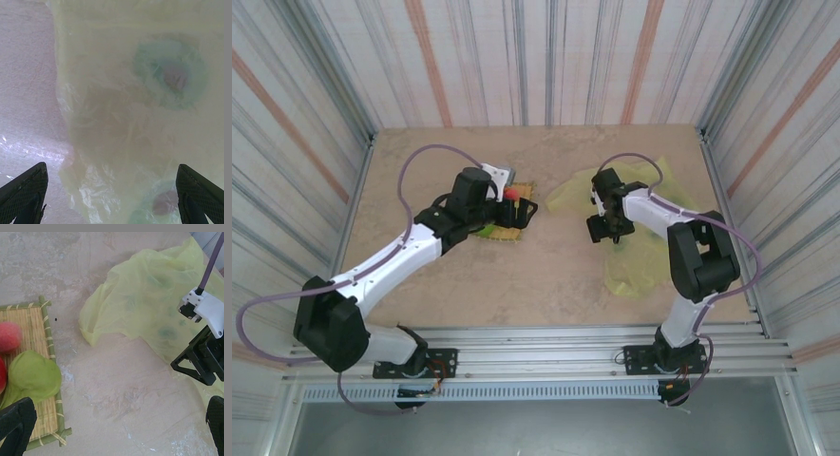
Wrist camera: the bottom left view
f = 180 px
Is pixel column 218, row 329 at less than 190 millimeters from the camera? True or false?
False

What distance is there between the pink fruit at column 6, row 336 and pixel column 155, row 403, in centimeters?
Approx. 25.5 centimeters

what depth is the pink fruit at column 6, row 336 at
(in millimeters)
Approx. 240 millimeters

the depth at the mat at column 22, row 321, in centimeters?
Approx. 28.8 centimeters

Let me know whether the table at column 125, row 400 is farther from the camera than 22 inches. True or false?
False

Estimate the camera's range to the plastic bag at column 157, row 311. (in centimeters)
Approx. 40.9 centimeters

